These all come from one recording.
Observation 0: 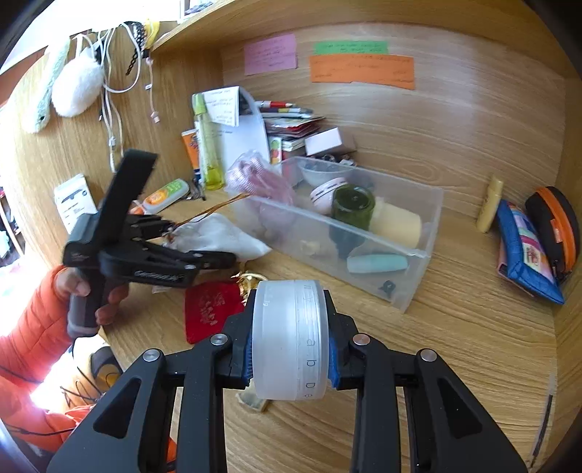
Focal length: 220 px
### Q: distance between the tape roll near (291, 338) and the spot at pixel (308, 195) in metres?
Around 0.351 m, point to point.

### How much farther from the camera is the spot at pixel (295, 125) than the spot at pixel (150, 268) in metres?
Depth difference is 0.192 m.

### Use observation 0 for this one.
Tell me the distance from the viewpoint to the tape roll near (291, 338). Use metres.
0.083 m from the camera.

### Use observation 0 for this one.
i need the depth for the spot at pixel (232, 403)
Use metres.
I'd estimate 0.142 m.

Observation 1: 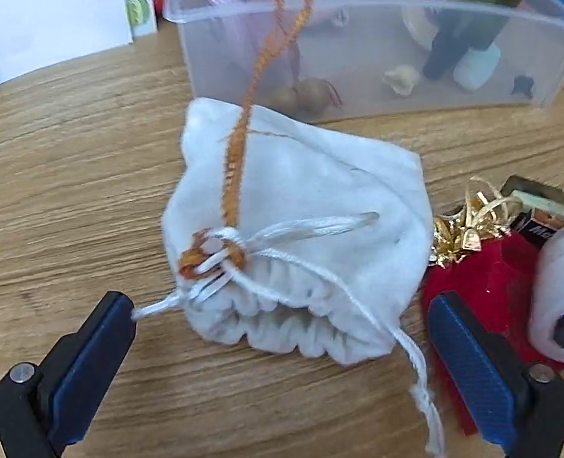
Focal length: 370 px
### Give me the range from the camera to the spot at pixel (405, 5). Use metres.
That's 0.132 m.

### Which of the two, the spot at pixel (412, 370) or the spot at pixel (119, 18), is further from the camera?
The spot at pixel (119, 18), I'd say.

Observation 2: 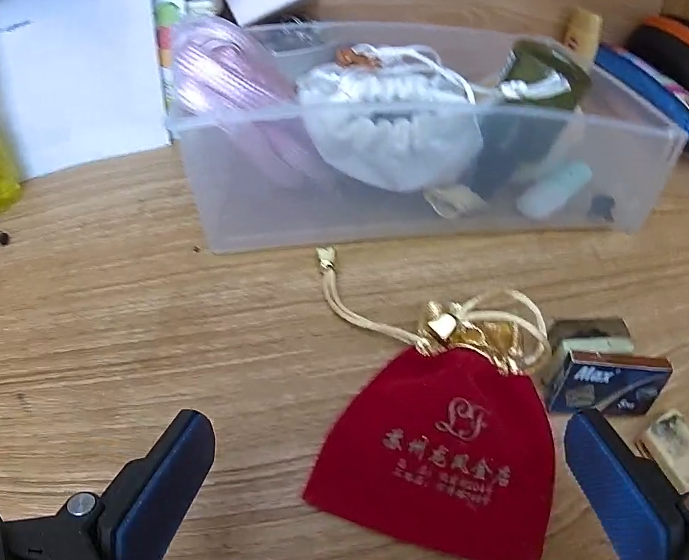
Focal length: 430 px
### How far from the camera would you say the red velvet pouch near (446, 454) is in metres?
Roughly 0.124 m from the viewpoint.

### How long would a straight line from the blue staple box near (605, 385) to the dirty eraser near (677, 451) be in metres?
Straight line: 0.044 m.

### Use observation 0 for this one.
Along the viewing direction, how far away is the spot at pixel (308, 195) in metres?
Estimated at 0.409 m.

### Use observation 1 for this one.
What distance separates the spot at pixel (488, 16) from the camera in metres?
Roughly 0.142 m.

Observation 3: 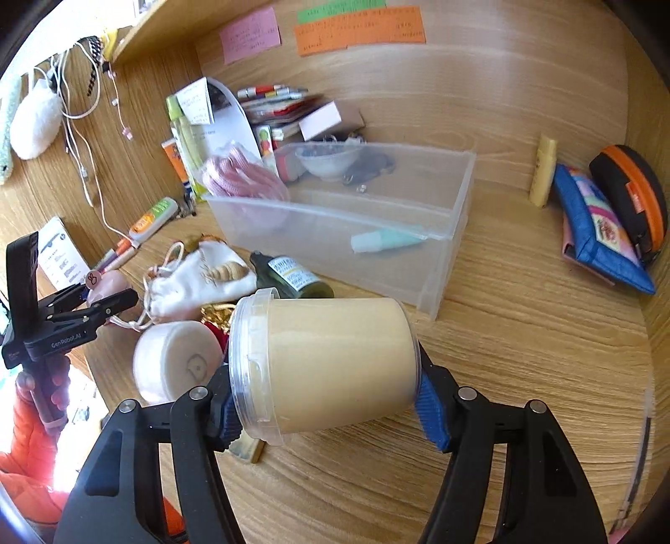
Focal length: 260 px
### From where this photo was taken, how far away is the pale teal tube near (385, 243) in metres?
It's 0.161 m away.

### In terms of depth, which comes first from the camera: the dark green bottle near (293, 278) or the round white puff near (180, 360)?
Should be the round white puff.

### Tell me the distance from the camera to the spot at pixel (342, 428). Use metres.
The depth is 0.139 m.

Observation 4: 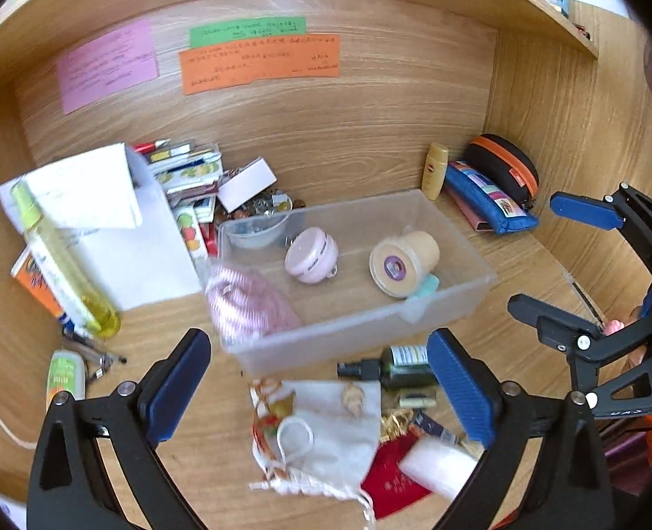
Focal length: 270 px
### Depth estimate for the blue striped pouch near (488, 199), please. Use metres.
Close to 0.362 m.

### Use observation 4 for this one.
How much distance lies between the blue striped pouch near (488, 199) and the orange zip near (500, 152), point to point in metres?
Best guess: 0.095 m.

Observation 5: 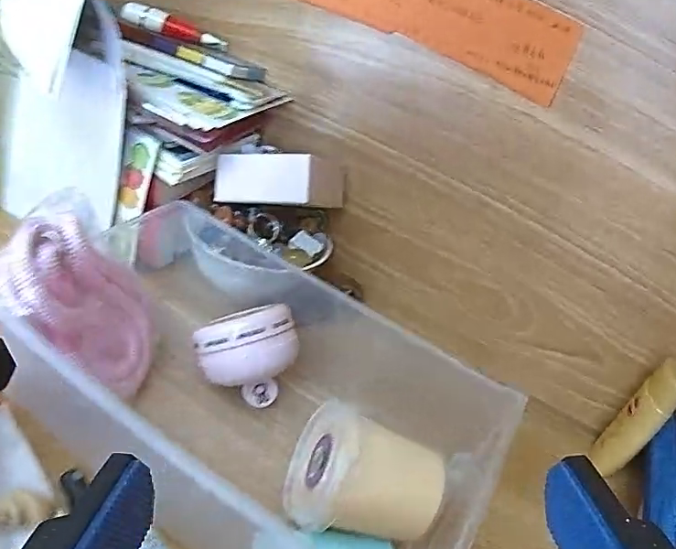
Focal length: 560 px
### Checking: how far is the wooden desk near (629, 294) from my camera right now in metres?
0.375 m.

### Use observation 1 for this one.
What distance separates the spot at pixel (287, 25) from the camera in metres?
0.133 m.

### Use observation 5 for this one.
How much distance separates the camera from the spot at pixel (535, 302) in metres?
Roughly 0.408 m.

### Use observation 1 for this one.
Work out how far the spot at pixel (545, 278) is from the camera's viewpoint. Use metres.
Looks like 0.100 m.

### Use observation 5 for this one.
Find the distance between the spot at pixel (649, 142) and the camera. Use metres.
It's 0.332 m away.

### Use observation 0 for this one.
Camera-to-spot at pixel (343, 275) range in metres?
0.234 m.

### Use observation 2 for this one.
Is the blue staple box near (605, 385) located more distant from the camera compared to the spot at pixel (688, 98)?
No.

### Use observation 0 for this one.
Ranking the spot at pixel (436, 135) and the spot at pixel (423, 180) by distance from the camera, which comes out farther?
It would be the spot at pixel (423, 180).

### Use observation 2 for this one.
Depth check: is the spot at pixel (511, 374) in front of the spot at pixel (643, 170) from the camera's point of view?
Yes.

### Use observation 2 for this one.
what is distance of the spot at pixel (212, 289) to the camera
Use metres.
The spot at pixel (212, 289) sits about 0.186 m away.

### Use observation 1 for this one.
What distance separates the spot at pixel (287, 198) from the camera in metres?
Maybe 0.112 m.

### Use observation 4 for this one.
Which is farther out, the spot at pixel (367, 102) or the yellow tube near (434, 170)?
I think the yellow tube near (434, 170).

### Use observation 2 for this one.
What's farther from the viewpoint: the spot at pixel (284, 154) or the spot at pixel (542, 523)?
The spot at pixel (284, 154) is farther.

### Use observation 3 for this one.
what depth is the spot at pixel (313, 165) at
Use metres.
Around 0.347 m.

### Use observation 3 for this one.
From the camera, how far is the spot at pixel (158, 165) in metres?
Close to 0.401 m.

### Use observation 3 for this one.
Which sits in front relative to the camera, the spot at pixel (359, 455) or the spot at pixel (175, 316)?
The nearer one is the spot at pixel (359, 455).

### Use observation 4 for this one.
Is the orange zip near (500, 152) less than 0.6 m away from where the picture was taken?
Yes.

